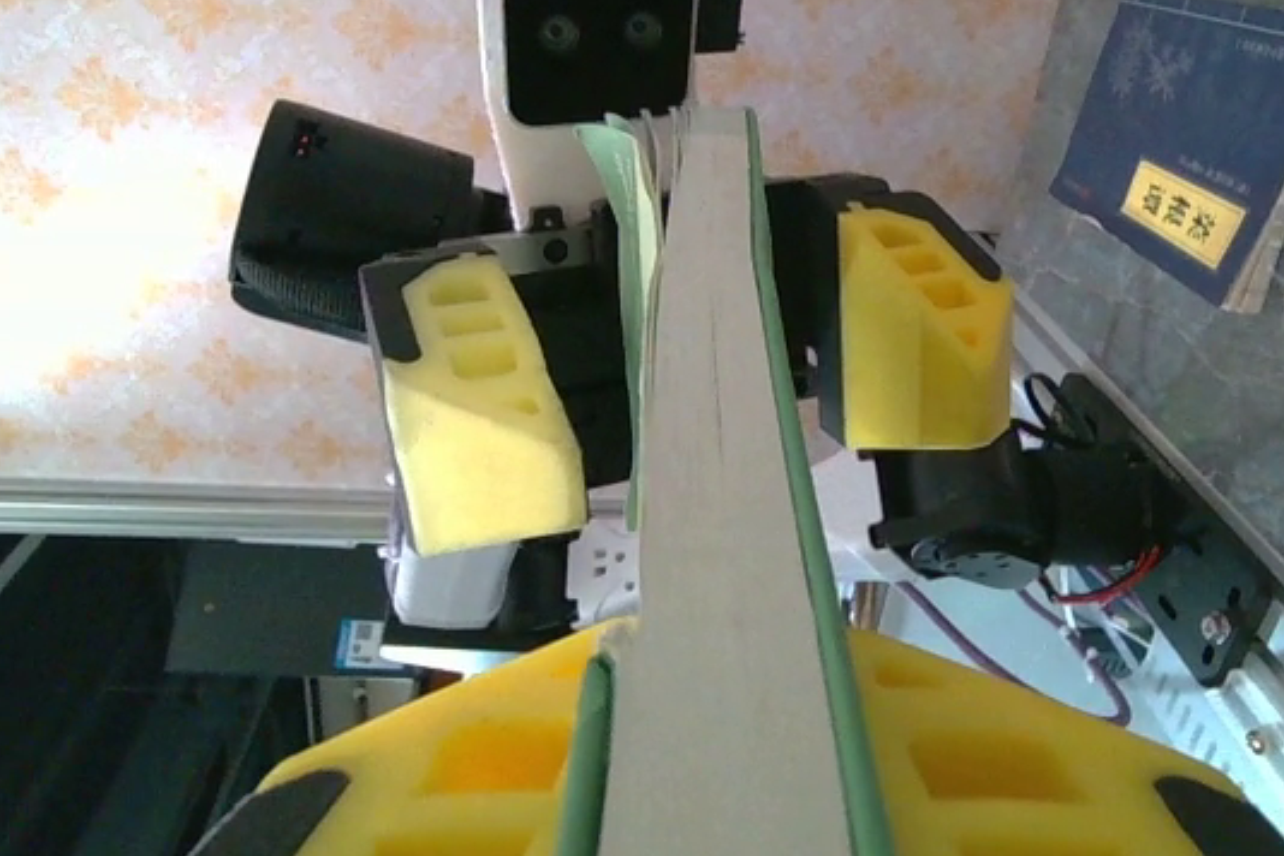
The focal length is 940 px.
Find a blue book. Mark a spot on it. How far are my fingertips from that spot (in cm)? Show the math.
Where the fingertips would meet: pixel (754, 667), depth ~ 9.3 cm
Blue book: pixel (1213, 94), depth ~ 46.2 cm
Forward = object depth - fingertip depth = 46.2 - 9.3 = 36.9 cm
Right of the fingertips ~ 22.9 cm
Down from the fingertips ~ -14.4 cm
Total distance = sqrt(forward**2 + right**2 + down**2) = sqrt(36.9**2 + 22.9**2 + (-14.4)**2) = 45.8 cm
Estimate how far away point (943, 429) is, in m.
0.18
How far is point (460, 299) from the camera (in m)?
0.17
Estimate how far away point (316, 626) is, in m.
0.89
